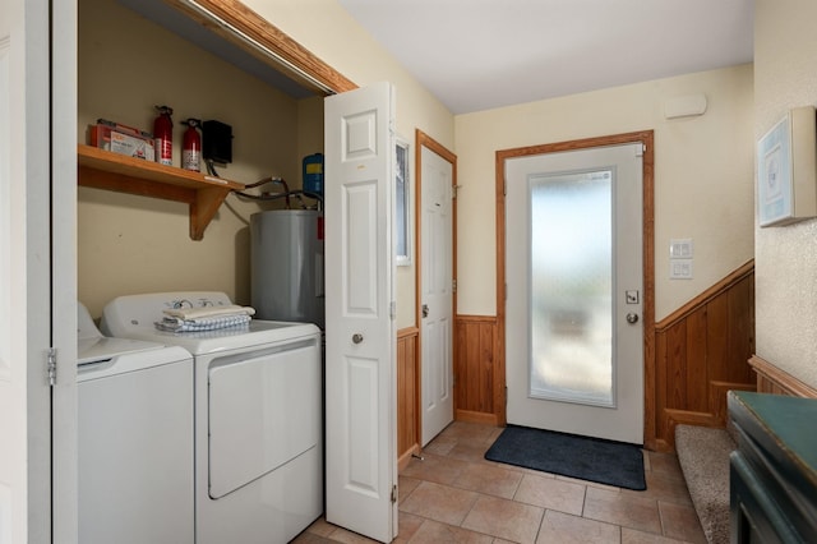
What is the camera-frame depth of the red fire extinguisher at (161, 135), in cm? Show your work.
Opposite edges: (163, 105), (162, 164)
Real size parallel to the image plane ≈ 28.9 cm
Apparent size = sqrt((163 - 162)^2 + (164 - 105)^2) = 59 px
Focal length ≈ 440 px
Depth = focal length * real size / apparent size = 440 * 28.9 / 59 = 215.5 cm
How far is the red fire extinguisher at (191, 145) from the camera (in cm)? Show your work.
Opposite edges: (191, 118), (191, 170)
Real size parallel to the image plane ≈ 27.0 cm
Apparent size = 170 - 118 = 52 px
Depth = focal length * real size / apparent size = 440 * 27.0 / 52 = 228.5 cm
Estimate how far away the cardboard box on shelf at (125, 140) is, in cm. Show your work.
Opposite edges: (89, 130), (154, 147)
Real size parallel to the image plane ≈ 29.8 cm
Apparent size = sqrt((154 - 89)^2 + (147 - 130)^2) = 67 px
Depth = focal length * real size / apparent size = 440 * 29.8 / 67 = 195.7 cm
